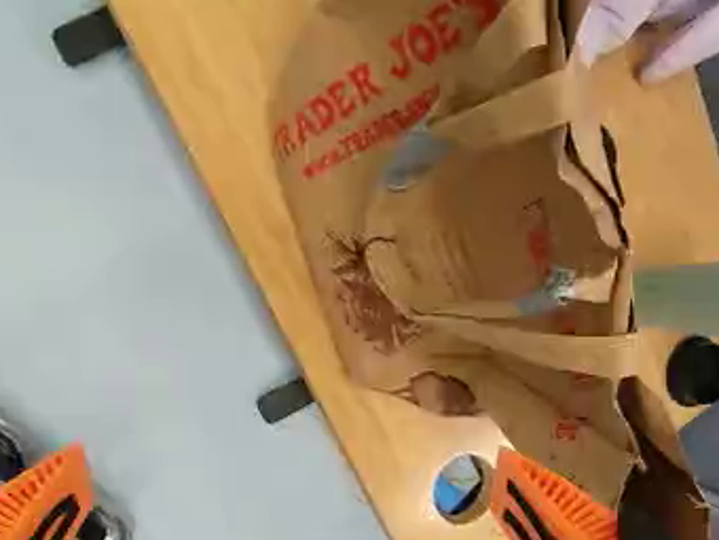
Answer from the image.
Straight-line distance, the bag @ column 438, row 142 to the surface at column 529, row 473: 202 mm.
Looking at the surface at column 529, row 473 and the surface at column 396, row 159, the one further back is the surface at column 396, row 159.
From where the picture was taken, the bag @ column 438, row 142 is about 309 mm away.
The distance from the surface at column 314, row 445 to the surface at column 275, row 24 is 964 mm.
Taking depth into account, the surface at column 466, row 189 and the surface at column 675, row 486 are 209 mm apart.
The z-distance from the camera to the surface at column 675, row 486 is 250 mm.
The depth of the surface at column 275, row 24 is 486 mm.
